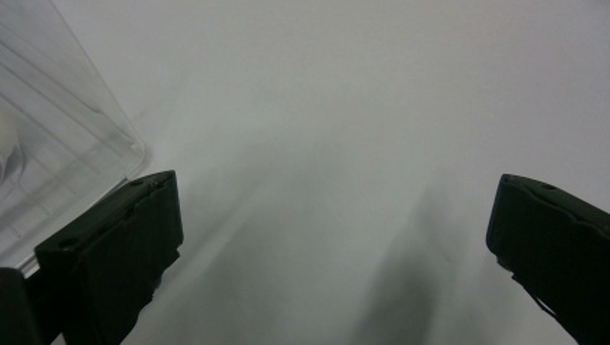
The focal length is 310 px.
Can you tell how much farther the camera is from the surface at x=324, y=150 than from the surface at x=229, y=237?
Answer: 0.022 m
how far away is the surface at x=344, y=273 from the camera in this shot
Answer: 0.113 m
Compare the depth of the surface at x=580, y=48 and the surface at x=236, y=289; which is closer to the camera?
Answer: the surface at x=236, y=289
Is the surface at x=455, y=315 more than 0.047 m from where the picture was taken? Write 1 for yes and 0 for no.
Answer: 1
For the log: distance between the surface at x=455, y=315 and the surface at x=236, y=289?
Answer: 0.077 m
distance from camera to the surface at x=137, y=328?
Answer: 0.099 m
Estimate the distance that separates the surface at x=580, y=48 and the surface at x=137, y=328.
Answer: 0.266 m
